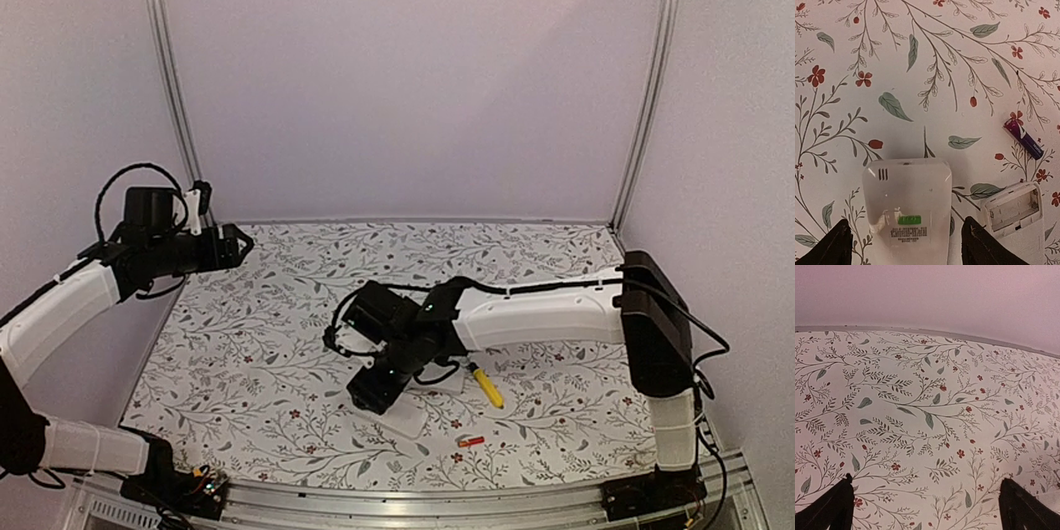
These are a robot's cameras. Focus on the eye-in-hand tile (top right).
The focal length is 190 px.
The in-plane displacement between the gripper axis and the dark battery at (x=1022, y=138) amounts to 9.4 cm to the right and 2.6 cm up.
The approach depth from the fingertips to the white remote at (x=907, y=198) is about 3.0 cm.
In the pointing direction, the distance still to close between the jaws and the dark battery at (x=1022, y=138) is 5.3 cm.
